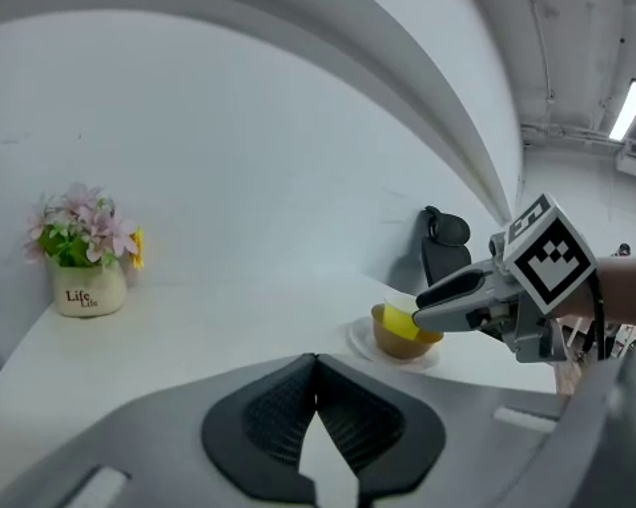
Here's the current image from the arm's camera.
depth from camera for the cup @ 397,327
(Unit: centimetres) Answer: 26.2 cm
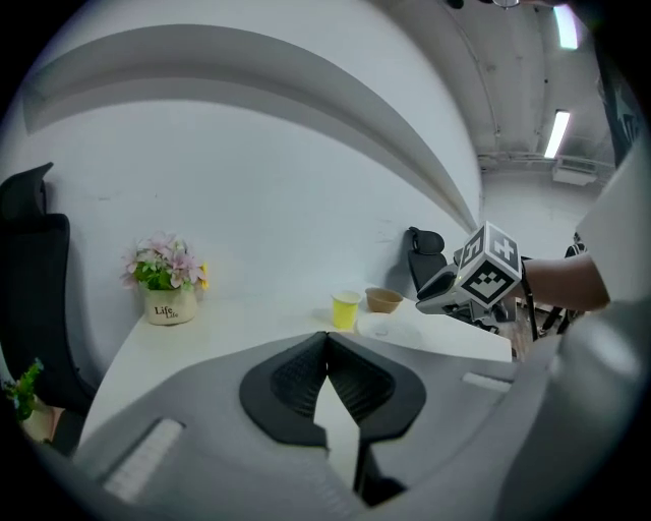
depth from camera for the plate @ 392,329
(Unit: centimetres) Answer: 33.5 cm
